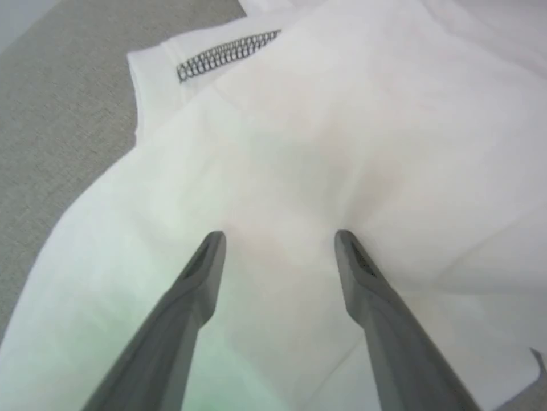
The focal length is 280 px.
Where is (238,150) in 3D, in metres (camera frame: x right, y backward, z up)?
(-0.015, -0.125, 0.024)

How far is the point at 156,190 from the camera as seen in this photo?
0.13 meters

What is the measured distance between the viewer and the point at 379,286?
7.8 centimetres

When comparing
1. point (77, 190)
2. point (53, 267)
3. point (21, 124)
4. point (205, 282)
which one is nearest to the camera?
point (205, 282)

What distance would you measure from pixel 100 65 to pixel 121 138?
2.93 inches

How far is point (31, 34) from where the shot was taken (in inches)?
9.38

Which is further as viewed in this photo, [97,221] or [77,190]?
[77,190]

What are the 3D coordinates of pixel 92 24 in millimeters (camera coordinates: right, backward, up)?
(-144, -221, 143)

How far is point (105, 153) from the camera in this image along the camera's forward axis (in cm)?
16.0

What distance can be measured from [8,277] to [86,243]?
0.177 ft

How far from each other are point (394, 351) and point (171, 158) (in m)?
0.11

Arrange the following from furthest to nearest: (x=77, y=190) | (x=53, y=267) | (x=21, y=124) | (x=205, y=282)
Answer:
(x=21, y=124)
(x=77, y=190)
(x=53, y=267)
(x=205, y=282)

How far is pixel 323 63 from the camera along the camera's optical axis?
4.98 inches

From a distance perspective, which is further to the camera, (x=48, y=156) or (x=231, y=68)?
(x=48, y=156)

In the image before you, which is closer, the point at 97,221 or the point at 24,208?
the point at 97,221

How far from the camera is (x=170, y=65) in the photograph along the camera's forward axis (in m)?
0.14

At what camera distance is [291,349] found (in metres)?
0.11

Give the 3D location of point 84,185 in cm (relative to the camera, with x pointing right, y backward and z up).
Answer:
(-10.0, -15.3, 1.0)

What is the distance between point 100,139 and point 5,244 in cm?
7.2

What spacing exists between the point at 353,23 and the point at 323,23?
0.046 feet

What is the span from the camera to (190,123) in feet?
0.43

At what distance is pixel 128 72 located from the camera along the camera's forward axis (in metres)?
0.19
